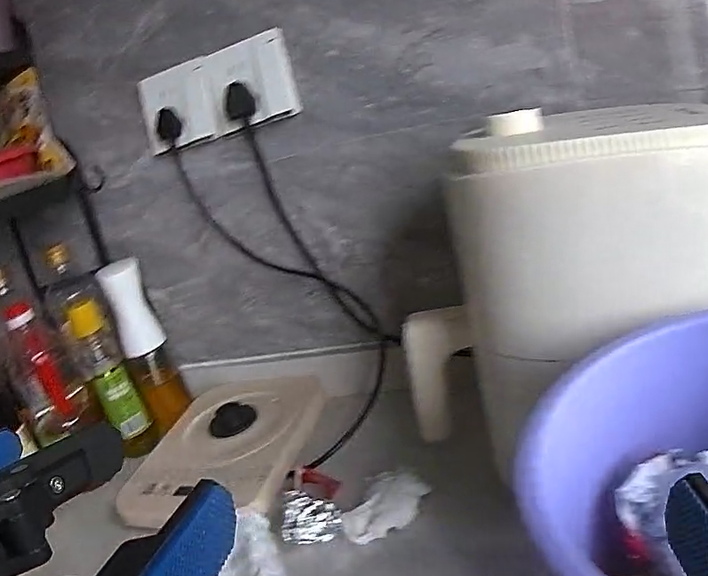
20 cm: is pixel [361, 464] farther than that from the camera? Yes.
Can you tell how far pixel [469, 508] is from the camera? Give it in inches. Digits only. 15
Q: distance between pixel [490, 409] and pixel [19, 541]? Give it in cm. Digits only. 31
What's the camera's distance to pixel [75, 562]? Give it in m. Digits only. 0.43
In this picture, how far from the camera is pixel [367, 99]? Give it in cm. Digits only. 49
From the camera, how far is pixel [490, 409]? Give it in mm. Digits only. 358
